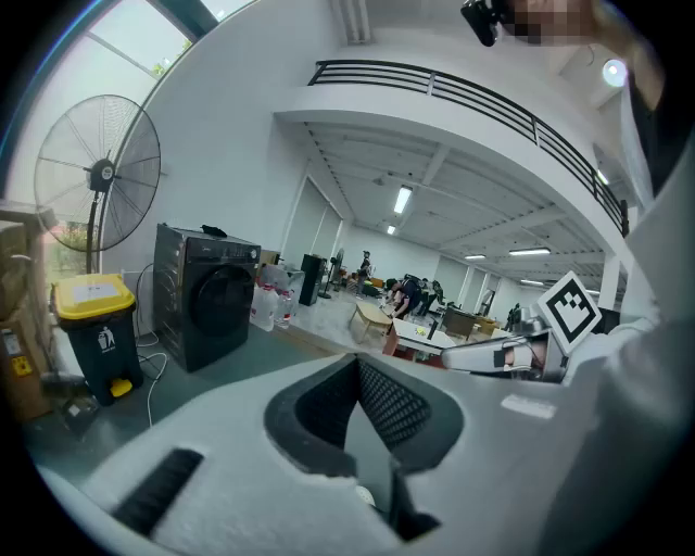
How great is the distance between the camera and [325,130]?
1.930 meters

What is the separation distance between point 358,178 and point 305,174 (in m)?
1.187

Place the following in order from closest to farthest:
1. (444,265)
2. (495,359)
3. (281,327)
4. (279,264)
(495,359)
(281,327)
(279,264)
(444,265)

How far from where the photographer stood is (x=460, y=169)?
1.843 meters

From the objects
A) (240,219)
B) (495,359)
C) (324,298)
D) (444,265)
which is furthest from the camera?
(444,265)

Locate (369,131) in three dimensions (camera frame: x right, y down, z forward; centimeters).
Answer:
(24.0, -187.8, 173.6)

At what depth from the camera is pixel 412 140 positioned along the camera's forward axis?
1.674 metres

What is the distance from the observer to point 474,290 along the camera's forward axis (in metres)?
4.974

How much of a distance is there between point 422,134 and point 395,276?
4.278m

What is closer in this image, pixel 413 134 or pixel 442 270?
pixel 413 134

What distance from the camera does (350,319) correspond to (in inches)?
133.78

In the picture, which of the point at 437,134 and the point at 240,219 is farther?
the point at 240,219

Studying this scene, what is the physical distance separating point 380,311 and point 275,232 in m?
2.300

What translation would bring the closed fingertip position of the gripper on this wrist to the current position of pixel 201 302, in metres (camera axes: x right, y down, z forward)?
(-0.868, 0.104, 0.632)

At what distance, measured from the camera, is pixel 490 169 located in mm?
1544

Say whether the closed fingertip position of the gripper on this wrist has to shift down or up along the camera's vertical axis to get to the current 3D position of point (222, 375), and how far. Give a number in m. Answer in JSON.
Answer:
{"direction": "down", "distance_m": 0.615}

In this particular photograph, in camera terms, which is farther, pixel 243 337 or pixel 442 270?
pixel 442 270

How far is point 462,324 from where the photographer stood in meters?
3.934

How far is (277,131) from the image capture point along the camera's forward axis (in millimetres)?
1595

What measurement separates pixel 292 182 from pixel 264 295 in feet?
6.159

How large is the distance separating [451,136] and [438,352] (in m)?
2.023

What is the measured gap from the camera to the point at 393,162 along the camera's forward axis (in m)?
2.280

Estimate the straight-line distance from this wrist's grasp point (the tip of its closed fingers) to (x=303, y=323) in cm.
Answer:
272.7

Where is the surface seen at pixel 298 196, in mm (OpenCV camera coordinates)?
(-927, -1380, 2619)

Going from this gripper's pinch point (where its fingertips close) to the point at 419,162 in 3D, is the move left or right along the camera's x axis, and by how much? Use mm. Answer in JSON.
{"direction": "right", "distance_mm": 1004}

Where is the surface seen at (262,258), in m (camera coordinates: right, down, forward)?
(-1.335, -0.242, 2.274)

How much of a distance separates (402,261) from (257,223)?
4.335 meters
